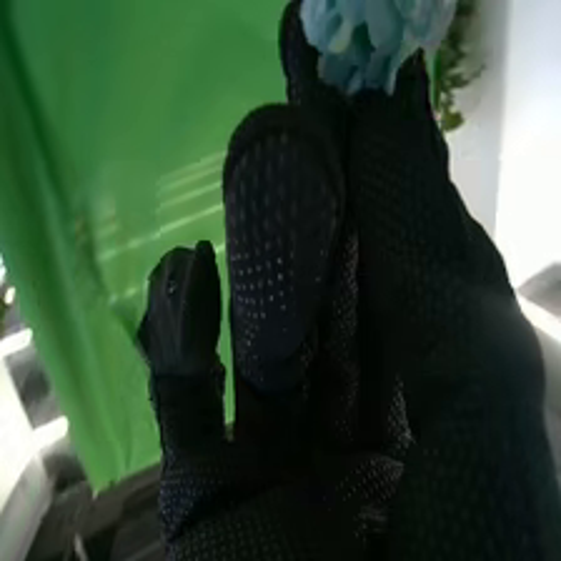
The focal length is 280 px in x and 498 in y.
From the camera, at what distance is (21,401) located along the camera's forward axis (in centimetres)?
274.4

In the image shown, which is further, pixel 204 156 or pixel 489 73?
pixel 489 73

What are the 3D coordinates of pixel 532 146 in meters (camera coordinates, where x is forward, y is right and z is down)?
(2.064, 1.832, -0.547)

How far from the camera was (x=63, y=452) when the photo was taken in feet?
9.604

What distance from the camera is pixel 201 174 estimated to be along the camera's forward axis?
1.148 metres

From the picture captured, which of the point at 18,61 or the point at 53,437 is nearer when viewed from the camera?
the point at 18,61

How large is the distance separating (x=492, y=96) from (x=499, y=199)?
0.424m

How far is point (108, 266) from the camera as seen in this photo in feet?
3.598

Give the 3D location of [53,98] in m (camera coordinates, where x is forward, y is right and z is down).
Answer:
(0.958, -0.784, -0.346)

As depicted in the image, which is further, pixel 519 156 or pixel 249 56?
pixel 519 156

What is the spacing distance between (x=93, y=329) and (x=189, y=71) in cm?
68.3

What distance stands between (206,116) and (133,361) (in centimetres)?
65.4

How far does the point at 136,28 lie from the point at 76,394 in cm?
84.2

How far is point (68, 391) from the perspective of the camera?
1.129 meters

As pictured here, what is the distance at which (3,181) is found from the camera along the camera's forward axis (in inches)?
37.36

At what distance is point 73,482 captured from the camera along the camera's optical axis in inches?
118.40

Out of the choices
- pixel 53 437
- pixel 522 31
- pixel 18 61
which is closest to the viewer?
pixel 18 61

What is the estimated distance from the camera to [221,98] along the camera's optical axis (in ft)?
3.700

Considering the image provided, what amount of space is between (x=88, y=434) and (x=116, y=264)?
0.440 m

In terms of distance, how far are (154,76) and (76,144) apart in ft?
0.998

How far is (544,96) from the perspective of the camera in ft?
6.483

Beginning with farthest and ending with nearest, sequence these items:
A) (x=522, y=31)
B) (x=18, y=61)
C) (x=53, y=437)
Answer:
(x=53, y=437) > (x=522, y=31) > (x=18, y=61)

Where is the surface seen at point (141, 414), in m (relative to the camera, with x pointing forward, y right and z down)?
(1.239, -0.624, 0.337)
